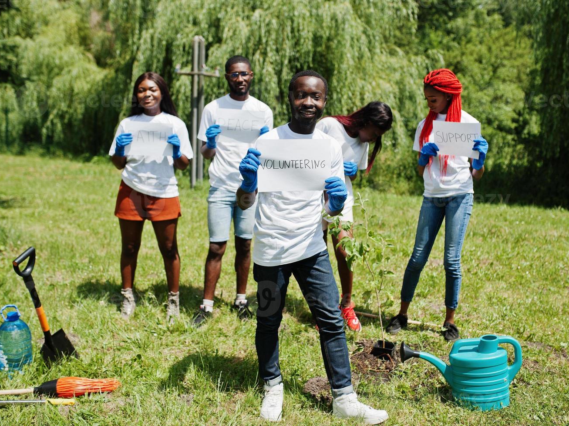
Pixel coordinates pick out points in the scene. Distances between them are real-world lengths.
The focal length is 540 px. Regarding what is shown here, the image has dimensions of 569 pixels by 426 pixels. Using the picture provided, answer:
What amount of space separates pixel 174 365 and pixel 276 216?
1.44m

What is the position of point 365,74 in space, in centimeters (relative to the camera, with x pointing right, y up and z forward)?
(183, 314, 1207)

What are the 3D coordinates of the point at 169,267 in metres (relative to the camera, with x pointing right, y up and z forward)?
(-0.95, -0.45, 4.45)

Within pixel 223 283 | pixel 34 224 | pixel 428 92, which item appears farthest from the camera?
pixel 34 224

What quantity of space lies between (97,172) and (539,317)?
1219 cm

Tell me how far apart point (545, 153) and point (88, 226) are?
31.5ft

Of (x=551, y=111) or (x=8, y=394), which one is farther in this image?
(x=551, y=111)

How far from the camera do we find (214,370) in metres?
3.61

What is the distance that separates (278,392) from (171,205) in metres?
1.88

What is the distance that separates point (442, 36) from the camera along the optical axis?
83.9 ft

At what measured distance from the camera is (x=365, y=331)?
420 centimetres

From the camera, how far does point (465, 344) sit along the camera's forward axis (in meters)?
3.19

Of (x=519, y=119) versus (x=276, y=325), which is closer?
(x=276, y=325)

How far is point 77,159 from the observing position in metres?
17.3

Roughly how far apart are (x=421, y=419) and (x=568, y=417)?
840 mm

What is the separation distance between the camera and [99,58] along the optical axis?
766 inches

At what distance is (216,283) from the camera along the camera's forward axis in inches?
176

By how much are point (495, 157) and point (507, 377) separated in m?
11.7

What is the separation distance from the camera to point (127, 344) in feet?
13.1

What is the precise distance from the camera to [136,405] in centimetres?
313

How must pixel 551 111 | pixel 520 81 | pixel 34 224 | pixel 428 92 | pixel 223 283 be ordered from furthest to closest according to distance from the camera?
pixel 520 81 → pixel 551 111 → pixel 34 224 → pixel 223 283 → pixel 428 92

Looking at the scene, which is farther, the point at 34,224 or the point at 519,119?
the point at 519,119

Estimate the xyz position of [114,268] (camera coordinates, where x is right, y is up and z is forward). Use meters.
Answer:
(-1.84, -0.61, 5.83)
